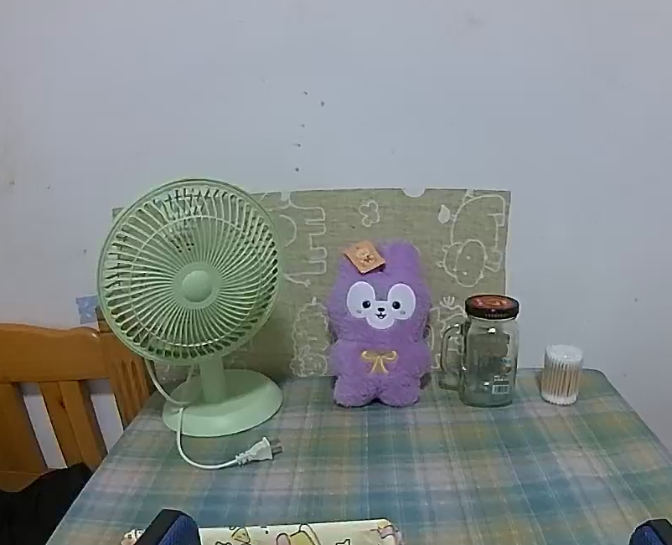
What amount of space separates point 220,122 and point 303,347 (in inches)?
14.21

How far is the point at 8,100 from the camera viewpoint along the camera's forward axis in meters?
0.710

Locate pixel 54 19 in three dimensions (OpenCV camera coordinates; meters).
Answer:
(-0.465, -0.430, 0.679)

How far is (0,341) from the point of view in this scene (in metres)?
0.778

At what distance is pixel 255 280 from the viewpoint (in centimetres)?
58.3

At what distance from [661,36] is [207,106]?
69.1cm

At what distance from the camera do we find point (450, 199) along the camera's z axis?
0.722 metres

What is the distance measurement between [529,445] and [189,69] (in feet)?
2.260

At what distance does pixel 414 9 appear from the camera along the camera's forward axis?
2.167 ft

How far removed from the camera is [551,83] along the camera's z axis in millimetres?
670

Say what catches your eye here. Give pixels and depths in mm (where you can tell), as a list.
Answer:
- green desk fan (192, 302): 547 mm
- glass jar (489, 352)
- purple plush bunny (378, 340): 668 mm
- cotton-swab tub (562, 362): 637 mm
- plaid table (489, 503): 462 mm

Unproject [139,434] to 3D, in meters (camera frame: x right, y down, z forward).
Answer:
(-0.272, 0.207, 0.640)

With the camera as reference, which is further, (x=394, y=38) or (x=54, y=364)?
(x=54, y=364)

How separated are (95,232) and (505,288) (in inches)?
25.25

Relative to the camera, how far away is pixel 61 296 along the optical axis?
30.73 inches

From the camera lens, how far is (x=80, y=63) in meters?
0.696

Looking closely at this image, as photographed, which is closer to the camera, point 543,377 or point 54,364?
point 543,377

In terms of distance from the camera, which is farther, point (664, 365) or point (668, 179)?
point (664, 365)
